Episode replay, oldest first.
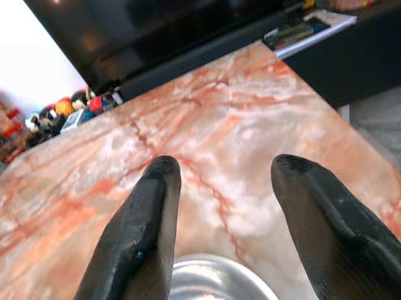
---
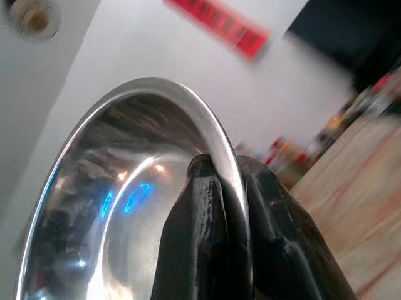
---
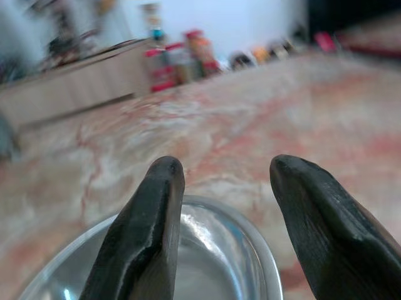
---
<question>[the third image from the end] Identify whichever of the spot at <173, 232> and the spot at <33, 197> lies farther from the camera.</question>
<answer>spot at <33, 197></answer>
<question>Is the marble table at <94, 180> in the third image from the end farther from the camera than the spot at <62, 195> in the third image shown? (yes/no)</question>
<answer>yes</answer>
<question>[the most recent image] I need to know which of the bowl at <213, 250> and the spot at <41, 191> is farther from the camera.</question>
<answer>spot at <41, 191></answer>
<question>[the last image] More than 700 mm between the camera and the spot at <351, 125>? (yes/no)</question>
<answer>no</answer>
